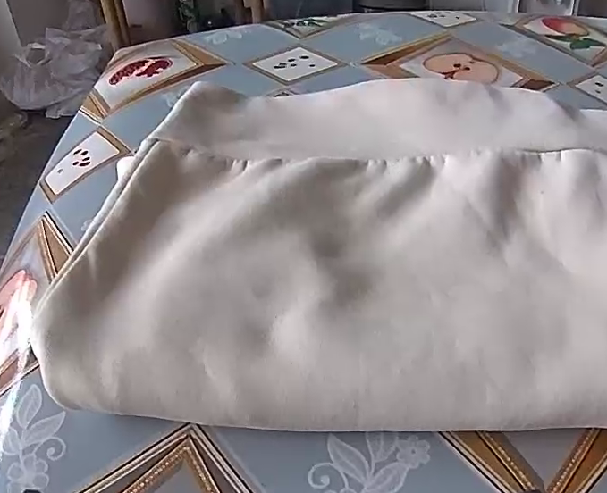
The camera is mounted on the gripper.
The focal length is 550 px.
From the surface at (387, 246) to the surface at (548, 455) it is 0.12 m.
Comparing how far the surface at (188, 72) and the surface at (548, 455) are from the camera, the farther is the surface at (188, 72).
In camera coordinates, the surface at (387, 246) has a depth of 0.26 m.
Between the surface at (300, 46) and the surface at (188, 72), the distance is 0.11 m.
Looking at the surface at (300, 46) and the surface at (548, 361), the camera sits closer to the surface at (548, 361).
